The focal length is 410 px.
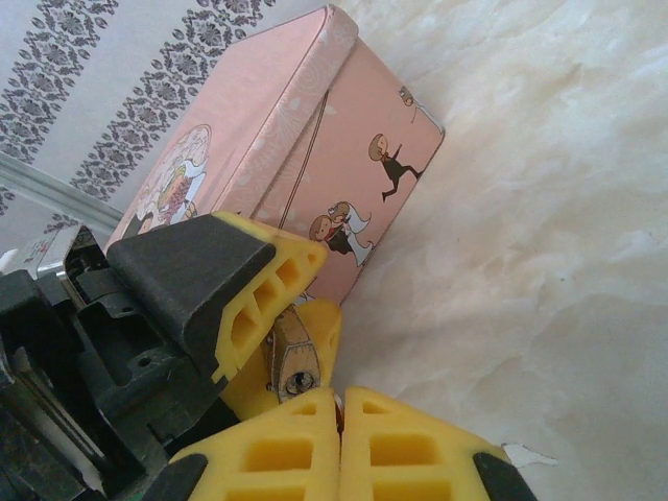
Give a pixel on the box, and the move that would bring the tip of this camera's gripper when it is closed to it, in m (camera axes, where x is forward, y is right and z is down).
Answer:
(313, 136), offset (0.086, -0.010, -0.087)

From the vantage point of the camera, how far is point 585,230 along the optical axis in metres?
0.142

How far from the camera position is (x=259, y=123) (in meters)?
0.178

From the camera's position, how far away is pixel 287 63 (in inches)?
7.07

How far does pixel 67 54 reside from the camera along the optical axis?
21.85 inches

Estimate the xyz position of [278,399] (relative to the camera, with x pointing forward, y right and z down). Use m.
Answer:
(0.132, -0.018, 0.046)

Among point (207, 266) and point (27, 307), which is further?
point (207, 266)

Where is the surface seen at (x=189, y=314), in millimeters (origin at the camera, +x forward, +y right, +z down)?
(96, -34, 14)

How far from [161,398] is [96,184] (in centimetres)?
79.5

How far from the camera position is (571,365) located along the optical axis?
127 millimetres

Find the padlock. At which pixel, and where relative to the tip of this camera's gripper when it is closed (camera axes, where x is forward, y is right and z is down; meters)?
(292, 365), offset (0.041, -0.014, 0.001)

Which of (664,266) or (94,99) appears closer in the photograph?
(664,266)

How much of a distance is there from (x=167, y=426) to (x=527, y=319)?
0.118m

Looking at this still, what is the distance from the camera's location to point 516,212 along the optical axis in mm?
165

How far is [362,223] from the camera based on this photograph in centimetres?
20.7

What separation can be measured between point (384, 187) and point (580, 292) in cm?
10.2

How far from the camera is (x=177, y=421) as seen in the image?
0.097 meters

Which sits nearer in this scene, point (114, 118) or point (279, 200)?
point (279, 200)

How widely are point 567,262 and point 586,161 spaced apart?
4.2 centimetres
